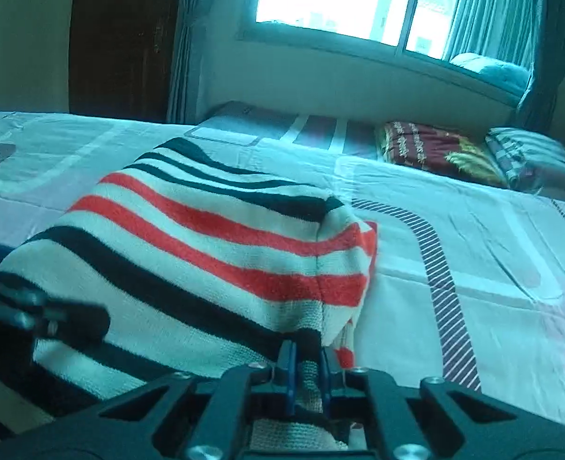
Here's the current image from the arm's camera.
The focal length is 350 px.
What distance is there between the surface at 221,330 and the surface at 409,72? 1.873 metres
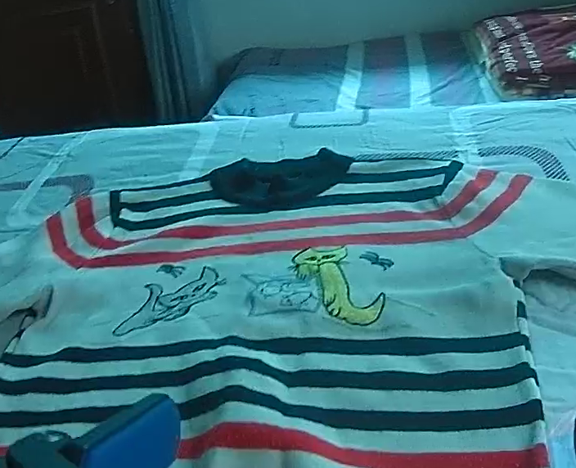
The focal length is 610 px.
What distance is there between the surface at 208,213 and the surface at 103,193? 0.151 metres
